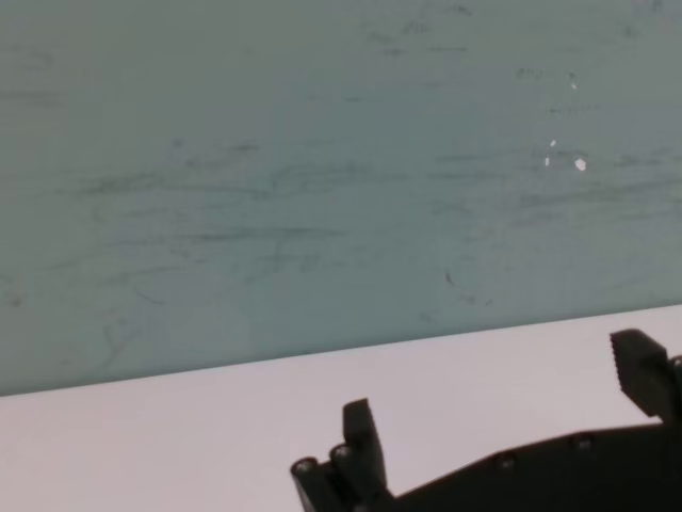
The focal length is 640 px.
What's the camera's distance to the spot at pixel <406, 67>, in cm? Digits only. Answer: 45.3
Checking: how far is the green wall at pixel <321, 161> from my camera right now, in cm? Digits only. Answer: 46.4
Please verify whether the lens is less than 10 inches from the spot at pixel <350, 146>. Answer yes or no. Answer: no
